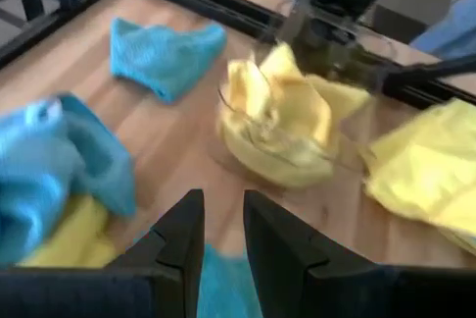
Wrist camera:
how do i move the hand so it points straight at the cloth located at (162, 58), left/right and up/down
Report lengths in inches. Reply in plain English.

2.5 inches left and 1.0 inches up, roughly.

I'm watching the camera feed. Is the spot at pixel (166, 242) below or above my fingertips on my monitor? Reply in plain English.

The spot at pixel (166, 242) appears below the fingertips in the camera image.

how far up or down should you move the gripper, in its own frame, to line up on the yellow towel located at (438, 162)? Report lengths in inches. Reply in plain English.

For the arm to point straight at the yellow towel located at (438, 162), its up/down shift in the gripper's frame is 3.6 inches down.

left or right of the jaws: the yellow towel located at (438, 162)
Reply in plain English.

I'm going with right.

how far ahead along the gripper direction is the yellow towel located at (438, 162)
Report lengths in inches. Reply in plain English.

About 10.5 inches, forward only.

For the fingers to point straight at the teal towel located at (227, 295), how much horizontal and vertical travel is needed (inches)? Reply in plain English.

Adjust 0.6 inches right and 5.9 inches down.

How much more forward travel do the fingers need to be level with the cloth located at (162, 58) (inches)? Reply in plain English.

Around 14.7 inches forward.

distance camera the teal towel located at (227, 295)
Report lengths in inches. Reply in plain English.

The teal towel located at (227, 295) sits about 10.4 inches away.

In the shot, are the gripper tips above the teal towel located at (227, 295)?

Yes.

